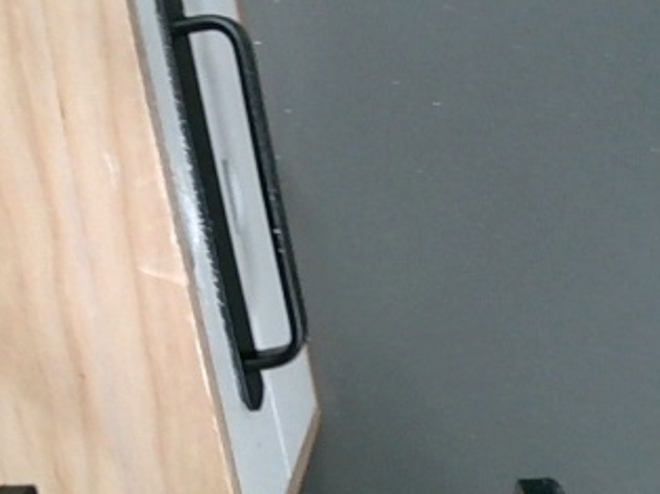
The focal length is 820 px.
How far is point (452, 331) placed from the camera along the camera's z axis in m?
0.545

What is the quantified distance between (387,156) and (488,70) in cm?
8.3

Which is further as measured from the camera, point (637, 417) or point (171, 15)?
point (637, 417)

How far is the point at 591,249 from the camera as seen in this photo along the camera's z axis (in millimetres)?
522

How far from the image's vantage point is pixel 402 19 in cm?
50.4

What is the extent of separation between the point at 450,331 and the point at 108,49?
0.313 m

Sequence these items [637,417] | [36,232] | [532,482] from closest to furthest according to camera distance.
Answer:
[532,482] < [36,232] < [637,417]

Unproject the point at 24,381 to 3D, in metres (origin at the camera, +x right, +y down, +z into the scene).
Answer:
(-0.132, 0.058, 0.353)

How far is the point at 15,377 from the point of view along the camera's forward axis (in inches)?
13.90

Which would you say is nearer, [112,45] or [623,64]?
[112,45]

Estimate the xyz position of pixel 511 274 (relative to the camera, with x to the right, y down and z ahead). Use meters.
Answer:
(0.118, 0.018, 0.532)

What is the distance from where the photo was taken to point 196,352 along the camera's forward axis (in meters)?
0.340

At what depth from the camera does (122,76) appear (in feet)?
1.042

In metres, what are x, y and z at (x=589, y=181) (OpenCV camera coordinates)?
(0.164, -0.041, 0.513)

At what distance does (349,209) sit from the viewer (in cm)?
53.4

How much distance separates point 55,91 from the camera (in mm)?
322

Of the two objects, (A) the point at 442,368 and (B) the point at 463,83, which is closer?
(B) the point at 463,83

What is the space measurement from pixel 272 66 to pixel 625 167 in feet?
0.761

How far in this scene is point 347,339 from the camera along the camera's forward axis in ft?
1.818

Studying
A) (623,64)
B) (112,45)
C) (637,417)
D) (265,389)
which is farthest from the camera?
(637,417)

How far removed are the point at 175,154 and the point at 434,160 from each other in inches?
8.74

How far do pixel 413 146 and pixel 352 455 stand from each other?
219 millimetres

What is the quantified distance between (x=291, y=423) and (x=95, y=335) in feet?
0.564
